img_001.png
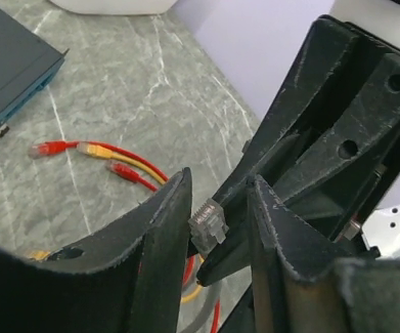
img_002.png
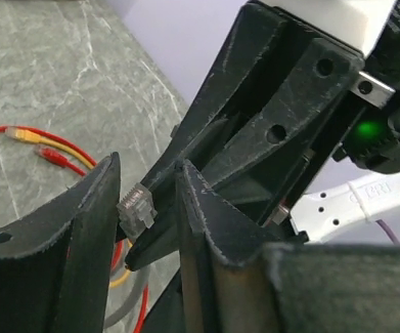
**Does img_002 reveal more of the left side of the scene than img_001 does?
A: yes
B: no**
B

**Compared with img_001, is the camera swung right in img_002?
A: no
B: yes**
B

